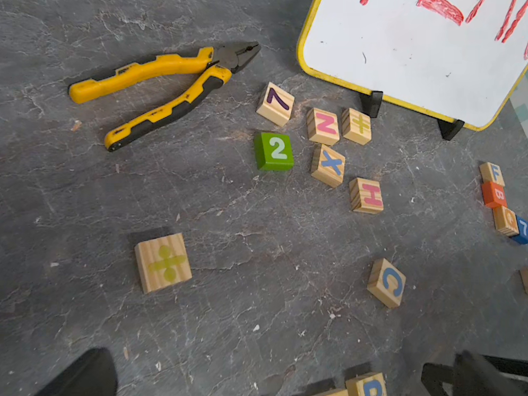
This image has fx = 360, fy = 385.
Question: Because of the block located at [164, 266], which side of the frame is the risky lane, left or right?
Answer: left

Question: Would the block located at [164, 266] be cut away before the middle if you cropped the photo bit by bit from its right side?
Answer: no

